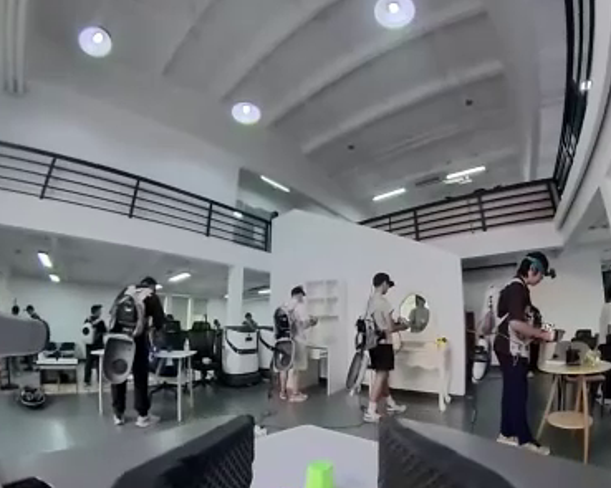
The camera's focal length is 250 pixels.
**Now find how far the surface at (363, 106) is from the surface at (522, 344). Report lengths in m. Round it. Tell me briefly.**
Somewhere around 6.0 meters.

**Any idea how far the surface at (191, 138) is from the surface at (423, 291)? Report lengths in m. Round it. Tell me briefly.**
Looks like 5.4 meters.

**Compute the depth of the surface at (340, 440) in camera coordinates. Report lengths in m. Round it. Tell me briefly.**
About 0.6 meters.

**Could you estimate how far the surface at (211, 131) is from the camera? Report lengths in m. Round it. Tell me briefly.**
Looks like 5.4 meters.

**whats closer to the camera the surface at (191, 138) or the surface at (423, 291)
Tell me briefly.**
The surface at (423, 291), it seems.

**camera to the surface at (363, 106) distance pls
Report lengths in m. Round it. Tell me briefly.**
Close to 5.8 meters.

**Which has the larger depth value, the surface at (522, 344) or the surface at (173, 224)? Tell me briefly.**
The surface at (173, 224), I'd say.

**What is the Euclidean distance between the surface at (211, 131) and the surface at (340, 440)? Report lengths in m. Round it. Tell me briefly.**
Straight line: 6.2 meters.

